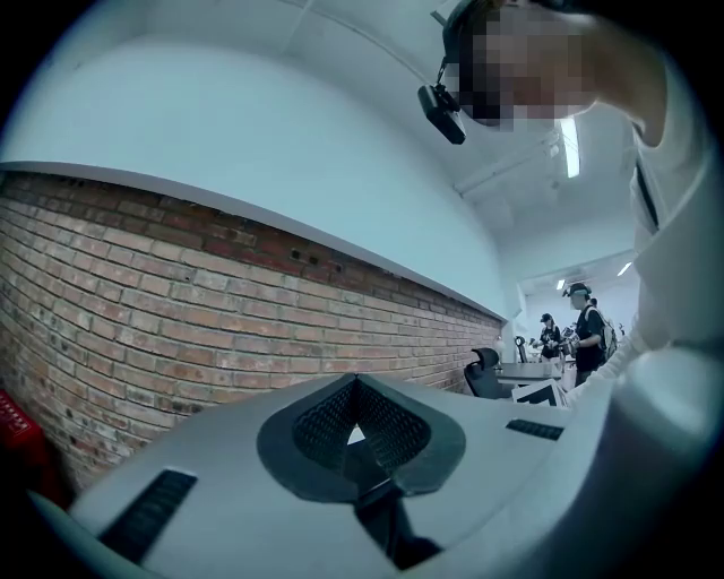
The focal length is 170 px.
What is the distance between the camera and the surface at 394,292? (Unit: mm) Roughly is fine. About 950 millimeters from the camera.
What's the length of the vector from the surface at 499,212 to the surface at 325,409? (Unit: mm) Roughly is fine. Just about 3808 millimeters.
How far does the surface at 404,441 lie from the point of view of this shot? (Unit: mm) Roughly is fine. Somewhere near 62 millimeters.
Estimate depth: the surface at 514,295. (Unit: mm) Roughly is fine. 2529 millimeters.
Distance from camera: which is greater, the surface at 325,409 or the surface at 429,157? It's the surface at 429,157.
